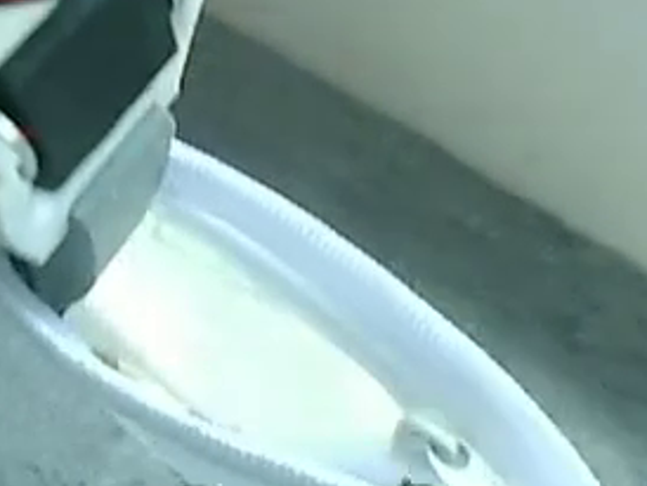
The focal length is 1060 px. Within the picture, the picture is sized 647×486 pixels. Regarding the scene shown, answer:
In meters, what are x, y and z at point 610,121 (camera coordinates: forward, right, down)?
(0.492, 0.130, -0.055)

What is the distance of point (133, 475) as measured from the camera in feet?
1.210

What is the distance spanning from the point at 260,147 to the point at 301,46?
93 mm

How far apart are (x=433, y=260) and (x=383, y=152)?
85 millimetres

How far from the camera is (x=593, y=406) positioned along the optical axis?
1.416 feet

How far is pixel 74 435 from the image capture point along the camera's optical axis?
37.8 centimetres

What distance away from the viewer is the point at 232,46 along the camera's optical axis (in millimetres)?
614

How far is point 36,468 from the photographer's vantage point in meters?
0.364

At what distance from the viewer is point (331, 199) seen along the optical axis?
515 millimetres

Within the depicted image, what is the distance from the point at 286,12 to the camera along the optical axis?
0.603 m

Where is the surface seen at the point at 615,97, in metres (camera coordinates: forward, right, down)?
(0.487, 0.130, -0.064)

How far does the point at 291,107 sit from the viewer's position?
57.2 cm

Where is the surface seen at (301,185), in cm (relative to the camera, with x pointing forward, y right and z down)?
(52.0, -1.1, -2.8)

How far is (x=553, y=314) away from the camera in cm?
47.2
